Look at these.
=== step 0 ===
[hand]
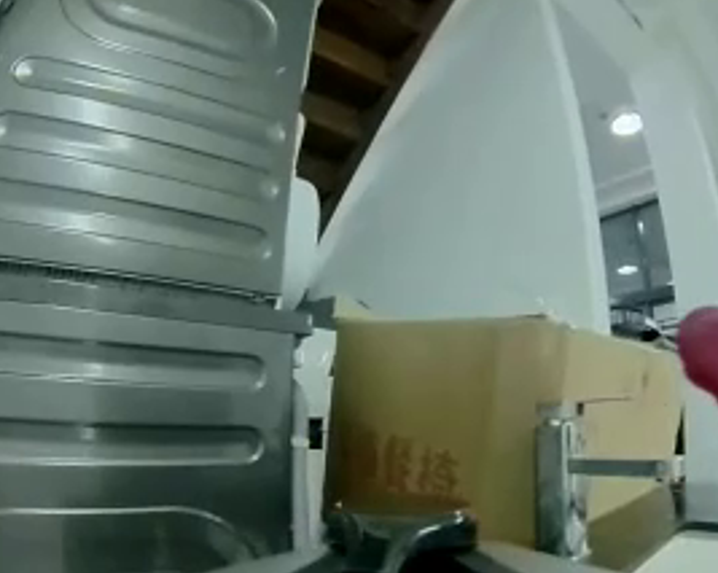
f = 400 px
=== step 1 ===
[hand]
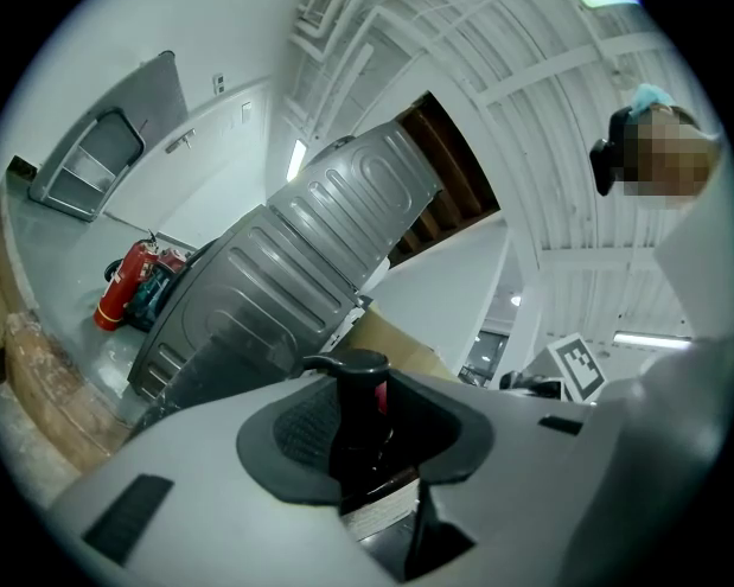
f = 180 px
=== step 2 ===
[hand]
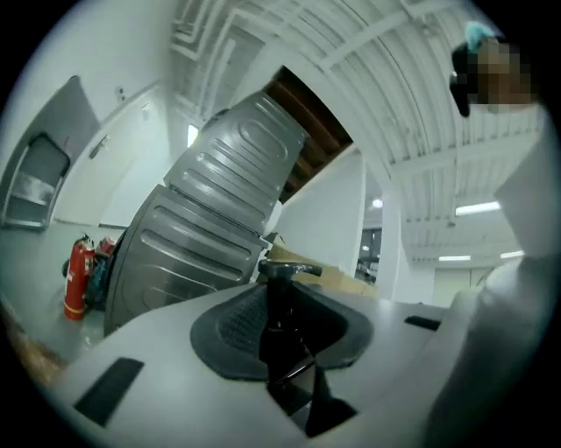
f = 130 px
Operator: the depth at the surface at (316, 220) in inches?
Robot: 61.2 inches
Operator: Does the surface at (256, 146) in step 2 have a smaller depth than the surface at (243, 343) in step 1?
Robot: nope
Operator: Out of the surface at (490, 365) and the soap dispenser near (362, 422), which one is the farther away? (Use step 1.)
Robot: the surface at (490, 365)
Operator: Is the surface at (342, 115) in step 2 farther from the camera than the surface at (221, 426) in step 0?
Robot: yep
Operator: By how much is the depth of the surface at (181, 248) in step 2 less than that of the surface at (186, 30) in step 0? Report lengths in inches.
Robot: 6.9 inches
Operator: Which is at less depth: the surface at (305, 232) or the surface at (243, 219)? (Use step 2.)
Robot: the surface at (243, 219)
